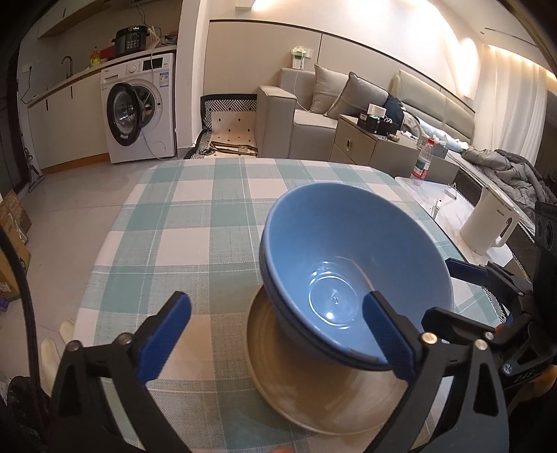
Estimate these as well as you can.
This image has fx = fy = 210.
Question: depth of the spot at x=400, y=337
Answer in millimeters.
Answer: 69 millimeters from the camera.

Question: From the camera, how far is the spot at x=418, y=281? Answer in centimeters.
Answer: Close to 16.7 centimeters.

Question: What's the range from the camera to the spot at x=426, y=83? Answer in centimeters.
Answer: 158.1 centimeters or so.

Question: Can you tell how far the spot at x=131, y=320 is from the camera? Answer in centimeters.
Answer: Estimated at 18.7 centimeters.

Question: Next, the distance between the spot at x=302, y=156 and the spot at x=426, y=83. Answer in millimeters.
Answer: 1982 millimeters

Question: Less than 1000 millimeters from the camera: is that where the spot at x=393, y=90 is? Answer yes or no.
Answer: no

